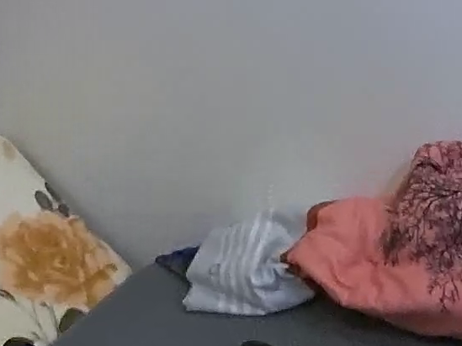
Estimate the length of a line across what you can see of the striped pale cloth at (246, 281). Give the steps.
Real size ≈ 11.3 cm
Endpoints: (241, 221), (250, 316)
Apparent size = sqrt((250 - 241)^2 + (316 - 221)^2) = 95 px
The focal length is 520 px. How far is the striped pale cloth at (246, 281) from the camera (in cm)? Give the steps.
Depth = focal length * real size / apparent size = 520 * 11.3 / 95 = 61.9 cm
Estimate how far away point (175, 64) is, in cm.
67.7
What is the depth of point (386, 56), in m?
0.583
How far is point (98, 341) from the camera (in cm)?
52.6
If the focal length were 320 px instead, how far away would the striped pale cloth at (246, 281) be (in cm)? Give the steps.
Depth = focal length * real size / apparent size = 320 * 11.3 / 95 = 38.1 cm
